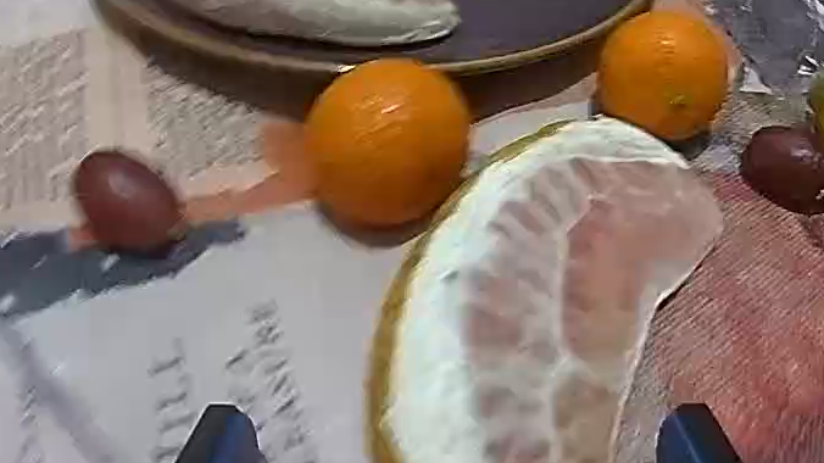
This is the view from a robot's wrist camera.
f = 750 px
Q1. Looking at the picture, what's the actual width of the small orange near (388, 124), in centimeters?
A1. approx. 3.5 centimeters

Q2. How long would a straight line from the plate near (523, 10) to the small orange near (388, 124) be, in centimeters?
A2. approx. 8.1 centimeters

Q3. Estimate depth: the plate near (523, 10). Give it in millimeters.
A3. approx. 215 millimeters

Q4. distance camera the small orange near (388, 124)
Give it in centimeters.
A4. approx. 15.5 centimeters

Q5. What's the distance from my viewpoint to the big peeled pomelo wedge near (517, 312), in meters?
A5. approx. 0.136 meters

